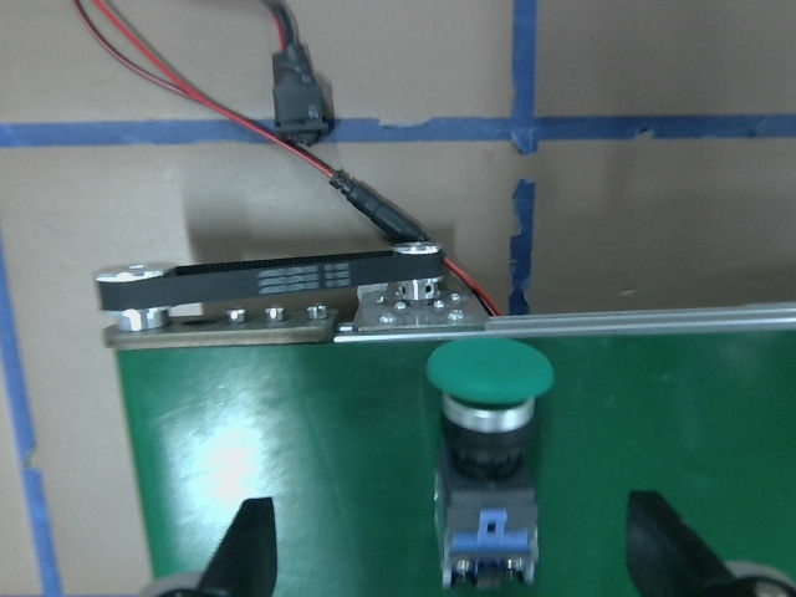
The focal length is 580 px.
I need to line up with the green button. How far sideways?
Right 1.7 cm.
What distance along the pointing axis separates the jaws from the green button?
3.4 cm.
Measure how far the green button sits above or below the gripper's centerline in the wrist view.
Up 3.0 cm.
